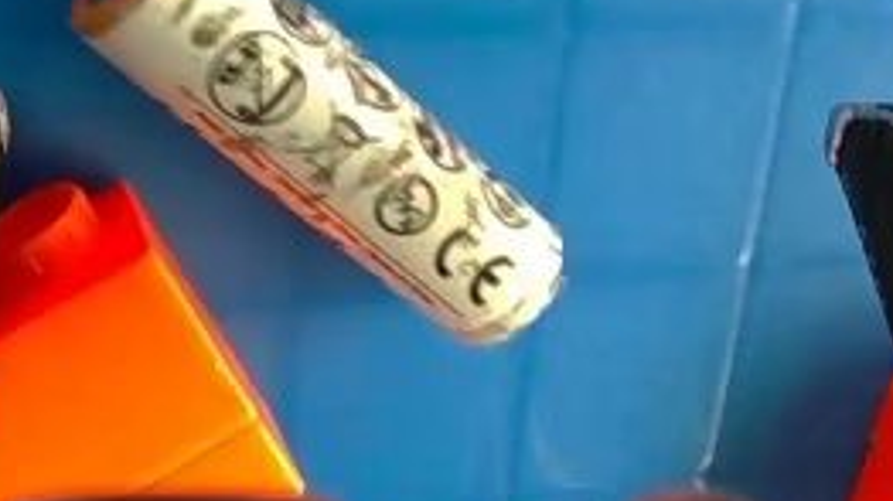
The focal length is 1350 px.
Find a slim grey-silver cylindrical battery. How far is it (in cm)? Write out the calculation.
Position in the image: (315, 117)
Edges: (273, 192), (380, 73)
Size in pixels = √((380 − 273)² + (192 − 73)²) = 160 px
Physical size ≈ 1.3 cm
Depth = focal length × physical size / size in pixels = 1350 × 1.3 / 160 = 11.0 cm
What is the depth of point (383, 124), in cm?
11.2
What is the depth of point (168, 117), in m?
0.119
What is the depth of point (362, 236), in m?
0.115
